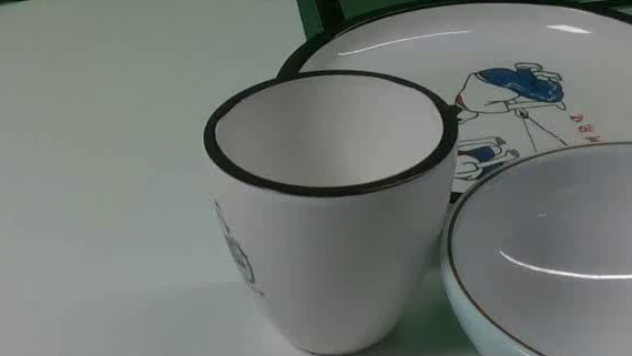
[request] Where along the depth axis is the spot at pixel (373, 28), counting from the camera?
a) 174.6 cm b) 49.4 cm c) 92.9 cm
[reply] b
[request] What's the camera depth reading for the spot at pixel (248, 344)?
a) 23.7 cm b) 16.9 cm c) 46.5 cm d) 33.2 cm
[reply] d
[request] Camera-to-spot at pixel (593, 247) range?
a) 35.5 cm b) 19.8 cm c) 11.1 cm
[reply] a
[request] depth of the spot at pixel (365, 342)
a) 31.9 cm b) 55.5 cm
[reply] a
